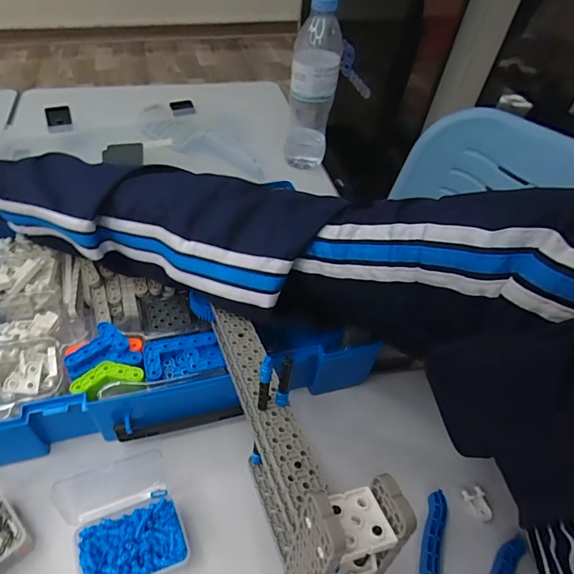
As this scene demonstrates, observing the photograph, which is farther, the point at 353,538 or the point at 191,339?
the point at 191,339

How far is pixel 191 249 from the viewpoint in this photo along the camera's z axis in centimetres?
31.9

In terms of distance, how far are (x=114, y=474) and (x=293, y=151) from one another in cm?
54.0

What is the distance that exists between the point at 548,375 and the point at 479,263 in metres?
0.061

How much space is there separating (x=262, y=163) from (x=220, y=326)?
0.445 m

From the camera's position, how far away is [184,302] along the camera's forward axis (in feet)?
1.266

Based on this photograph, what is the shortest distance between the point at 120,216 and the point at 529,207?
28.2 centimetres

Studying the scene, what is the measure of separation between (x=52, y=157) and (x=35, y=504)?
300mm

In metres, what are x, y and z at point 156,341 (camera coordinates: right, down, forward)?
(-0.111, 0.047, 0.341)

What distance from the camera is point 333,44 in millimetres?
596

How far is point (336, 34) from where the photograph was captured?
1.951 feet

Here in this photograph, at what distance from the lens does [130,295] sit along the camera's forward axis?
0.385 metres

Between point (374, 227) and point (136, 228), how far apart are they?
7.44 inches

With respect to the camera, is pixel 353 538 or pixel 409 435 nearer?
pixel 353 538

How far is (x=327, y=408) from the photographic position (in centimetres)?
38.9

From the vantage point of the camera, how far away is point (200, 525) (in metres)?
0.297

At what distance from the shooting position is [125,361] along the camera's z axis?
12.77 inches

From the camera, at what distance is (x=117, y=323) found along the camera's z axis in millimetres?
371

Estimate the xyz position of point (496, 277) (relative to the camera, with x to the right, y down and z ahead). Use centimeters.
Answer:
(10.2, -0.3, 22.2)

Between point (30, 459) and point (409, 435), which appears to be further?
point (409, 435)

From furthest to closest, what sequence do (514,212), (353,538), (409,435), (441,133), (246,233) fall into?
(441,133)
(409,435)
(246,233)
(514,212)
(353,538)

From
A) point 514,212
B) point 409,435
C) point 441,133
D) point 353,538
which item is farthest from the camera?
point 441,133

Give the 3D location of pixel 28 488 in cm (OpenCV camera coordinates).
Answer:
(-20.7, 16.1, 29.9)
